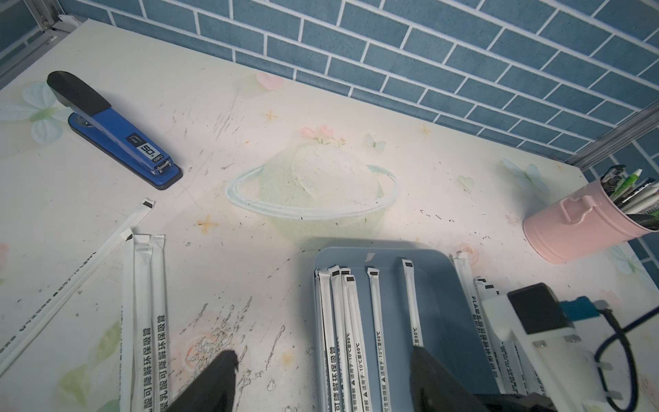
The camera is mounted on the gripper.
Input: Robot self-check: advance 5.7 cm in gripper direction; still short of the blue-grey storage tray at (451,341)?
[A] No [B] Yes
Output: B
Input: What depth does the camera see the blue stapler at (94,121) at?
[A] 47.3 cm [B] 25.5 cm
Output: B
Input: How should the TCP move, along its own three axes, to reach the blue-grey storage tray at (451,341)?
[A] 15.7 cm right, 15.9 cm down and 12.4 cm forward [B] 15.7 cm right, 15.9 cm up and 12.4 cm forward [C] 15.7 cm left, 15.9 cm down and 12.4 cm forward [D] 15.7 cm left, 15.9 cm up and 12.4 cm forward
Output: A
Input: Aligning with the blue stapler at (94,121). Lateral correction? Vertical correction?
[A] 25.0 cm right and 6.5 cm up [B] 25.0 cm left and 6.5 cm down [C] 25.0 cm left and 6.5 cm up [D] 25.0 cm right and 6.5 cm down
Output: C
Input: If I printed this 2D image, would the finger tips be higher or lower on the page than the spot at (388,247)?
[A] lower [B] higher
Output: A
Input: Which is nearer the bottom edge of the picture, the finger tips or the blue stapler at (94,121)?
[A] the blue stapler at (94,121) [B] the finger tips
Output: B
